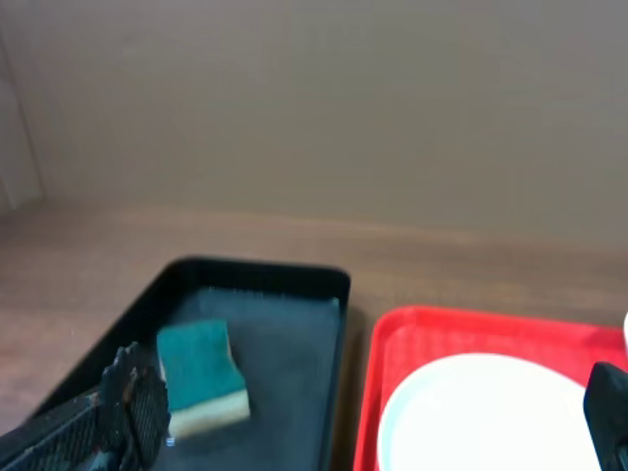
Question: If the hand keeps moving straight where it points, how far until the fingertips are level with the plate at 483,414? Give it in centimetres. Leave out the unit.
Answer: 16.5

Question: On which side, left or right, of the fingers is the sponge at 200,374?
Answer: left

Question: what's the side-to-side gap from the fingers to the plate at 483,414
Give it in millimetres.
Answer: right: 84

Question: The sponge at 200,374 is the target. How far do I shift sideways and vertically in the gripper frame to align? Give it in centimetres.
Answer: left: 12.7, then down: 15.4

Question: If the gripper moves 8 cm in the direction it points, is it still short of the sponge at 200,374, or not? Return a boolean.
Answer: true

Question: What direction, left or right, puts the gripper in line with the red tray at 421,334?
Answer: right

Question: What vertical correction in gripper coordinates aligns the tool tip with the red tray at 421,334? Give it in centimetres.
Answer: down: 19.4

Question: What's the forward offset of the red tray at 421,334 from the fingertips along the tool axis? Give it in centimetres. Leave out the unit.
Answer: 25.8

